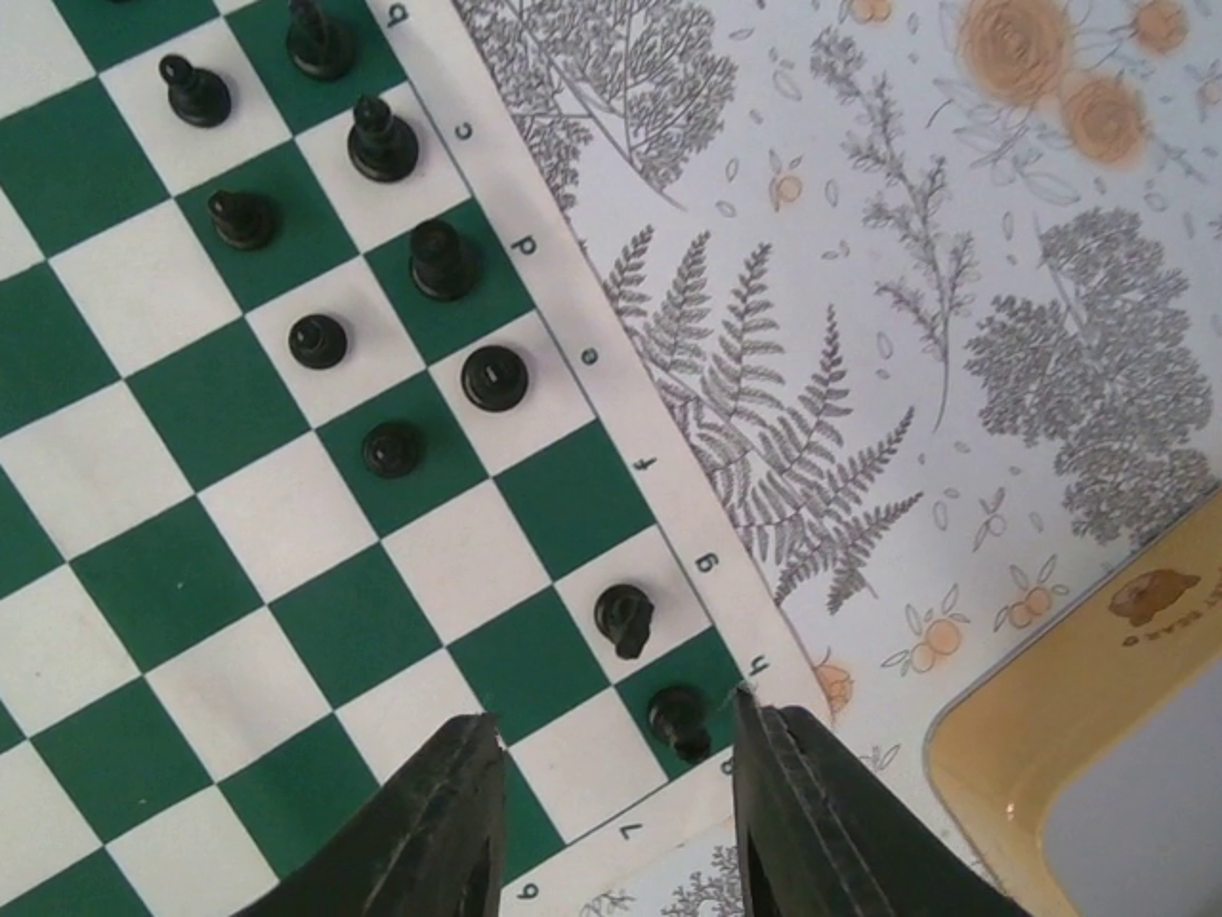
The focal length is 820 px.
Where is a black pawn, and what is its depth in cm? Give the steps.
Pixel: (197, 90)
Edges: (162, 78), (230, 113)
Apparent size = sqrt((230 - 162)^2 + (113 - 78)^2) = 76 px
Physical size: about 1.9 cm
Depth = focal length * physical size / apparent size = 820 * 1.9 / 76 = 20.5 cm
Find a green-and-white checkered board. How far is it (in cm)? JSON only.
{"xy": [159, 621], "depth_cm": 23.0}
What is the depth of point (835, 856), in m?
0.063
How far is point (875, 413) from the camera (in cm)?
26.6
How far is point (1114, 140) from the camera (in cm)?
27.5
